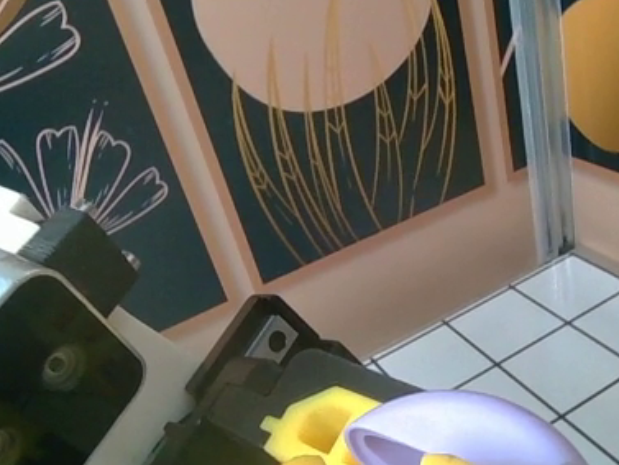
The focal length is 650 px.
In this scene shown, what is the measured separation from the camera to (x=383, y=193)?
29.92 inches

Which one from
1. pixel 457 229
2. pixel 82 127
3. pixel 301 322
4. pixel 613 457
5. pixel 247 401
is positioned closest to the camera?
pixel 247 401

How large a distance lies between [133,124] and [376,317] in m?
0.374

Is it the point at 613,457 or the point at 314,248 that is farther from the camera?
the point at 314,248

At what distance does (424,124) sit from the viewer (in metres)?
0.749

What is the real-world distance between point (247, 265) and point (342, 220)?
4.75 inches

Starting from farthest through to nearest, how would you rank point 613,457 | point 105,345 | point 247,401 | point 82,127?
point 82,127 → point 613,457 → point 247,401 → point 105,345

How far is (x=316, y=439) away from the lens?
13.7cm

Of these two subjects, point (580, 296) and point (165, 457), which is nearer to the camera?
point (165, 457)

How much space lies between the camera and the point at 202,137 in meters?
0.658

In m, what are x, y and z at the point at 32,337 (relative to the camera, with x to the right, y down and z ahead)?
(-0.048, 0.018, 0.115)

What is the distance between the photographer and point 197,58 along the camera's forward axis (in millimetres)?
631

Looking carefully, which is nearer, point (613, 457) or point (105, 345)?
point (105, 345)

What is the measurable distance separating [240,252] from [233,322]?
53.8 centimetres

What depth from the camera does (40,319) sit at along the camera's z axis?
116 mm

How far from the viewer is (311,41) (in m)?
0.667

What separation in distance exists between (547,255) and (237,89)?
49.1cm

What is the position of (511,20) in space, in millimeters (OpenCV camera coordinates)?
(234, -245, 742)

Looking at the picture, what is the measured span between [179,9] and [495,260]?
507 millimetres

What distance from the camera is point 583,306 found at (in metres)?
0.719

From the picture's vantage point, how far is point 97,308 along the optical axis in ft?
0.466

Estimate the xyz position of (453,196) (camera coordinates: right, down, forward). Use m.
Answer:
(0.180, -0.045, 0.800)
